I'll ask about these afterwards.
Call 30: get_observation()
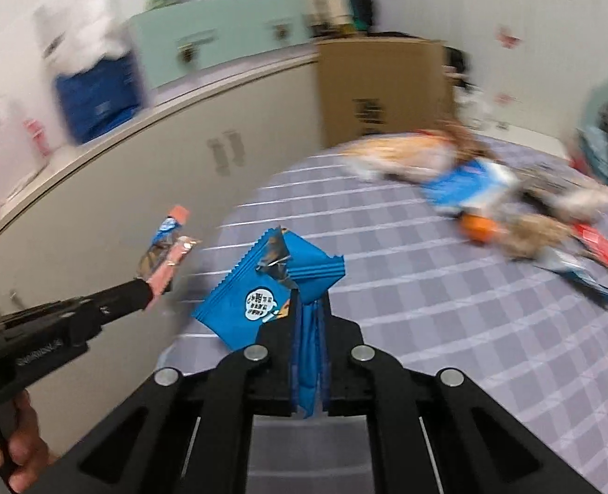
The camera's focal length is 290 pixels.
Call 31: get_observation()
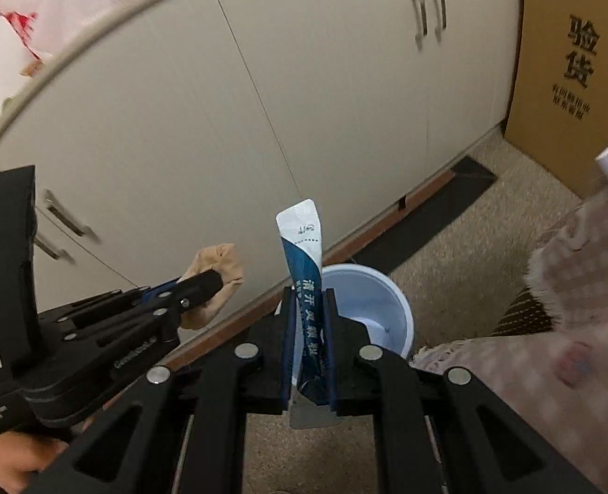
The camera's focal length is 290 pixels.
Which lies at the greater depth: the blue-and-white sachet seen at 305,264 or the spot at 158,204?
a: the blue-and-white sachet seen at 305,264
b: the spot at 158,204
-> b
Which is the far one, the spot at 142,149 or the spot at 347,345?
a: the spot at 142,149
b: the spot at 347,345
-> a
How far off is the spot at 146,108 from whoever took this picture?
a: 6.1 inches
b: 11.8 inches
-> b
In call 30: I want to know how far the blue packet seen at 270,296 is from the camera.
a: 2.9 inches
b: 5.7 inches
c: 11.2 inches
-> b
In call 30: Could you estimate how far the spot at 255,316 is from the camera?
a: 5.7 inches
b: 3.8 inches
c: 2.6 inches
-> a
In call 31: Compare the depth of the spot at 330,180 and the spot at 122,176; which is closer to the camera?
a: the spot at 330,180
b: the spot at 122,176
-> b
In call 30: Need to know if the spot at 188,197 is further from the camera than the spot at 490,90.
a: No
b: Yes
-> a
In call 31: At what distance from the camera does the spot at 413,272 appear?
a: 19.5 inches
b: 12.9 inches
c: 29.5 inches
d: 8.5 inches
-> c
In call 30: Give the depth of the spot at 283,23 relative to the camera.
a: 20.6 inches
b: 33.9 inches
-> b
